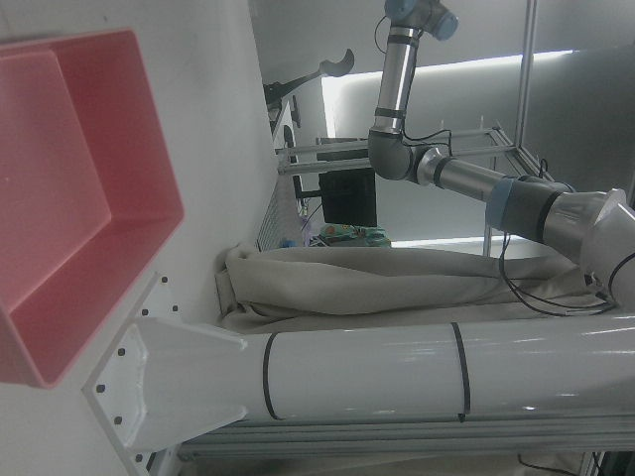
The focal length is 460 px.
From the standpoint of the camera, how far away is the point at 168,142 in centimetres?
82.6

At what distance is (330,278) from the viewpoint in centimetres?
100.6

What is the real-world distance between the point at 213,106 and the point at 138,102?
0.566 meters

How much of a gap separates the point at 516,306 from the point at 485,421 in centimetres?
36.0

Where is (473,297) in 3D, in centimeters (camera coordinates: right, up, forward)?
(34.7, -14.0, 103.2)

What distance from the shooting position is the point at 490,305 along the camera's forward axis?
101.7cm

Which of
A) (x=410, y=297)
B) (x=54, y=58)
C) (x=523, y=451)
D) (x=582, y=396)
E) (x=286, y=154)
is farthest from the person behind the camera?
(x=286, y=154)

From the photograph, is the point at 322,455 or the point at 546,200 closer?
the point at 322,455

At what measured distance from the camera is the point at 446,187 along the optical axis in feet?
4.136

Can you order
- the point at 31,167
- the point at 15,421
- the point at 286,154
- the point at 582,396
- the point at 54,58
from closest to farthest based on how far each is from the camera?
the point at 15,421
the point at 31,167
the point at 54,58
the point at 582,396
the point at 286,154

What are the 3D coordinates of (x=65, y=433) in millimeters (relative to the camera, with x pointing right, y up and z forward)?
(-280, -219, 504)

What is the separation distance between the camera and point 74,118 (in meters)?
0.557

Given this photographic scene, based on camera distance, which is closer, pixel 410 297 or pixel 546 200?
pixel 546 200

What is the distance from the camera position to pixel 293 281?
0.988 m

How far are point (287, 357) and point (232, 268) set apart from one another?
404 mm

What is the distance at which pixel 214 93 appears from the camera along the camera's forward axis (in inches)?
43.78

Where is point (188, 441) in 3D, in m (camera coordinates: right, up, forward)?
(-0.221, -0.345, 0.767)

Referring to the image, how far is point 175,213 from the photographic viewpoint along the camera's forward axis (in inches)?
24.28

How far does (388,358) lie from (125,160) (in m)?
0.427

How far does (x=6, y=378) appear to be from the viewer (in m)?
0.345

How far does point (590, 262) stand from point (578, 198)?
0.448 feet

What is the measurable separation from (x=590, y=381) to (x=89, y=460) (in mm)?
616

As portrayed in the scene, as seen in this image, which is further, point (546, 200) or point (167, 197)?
point (546, 200)
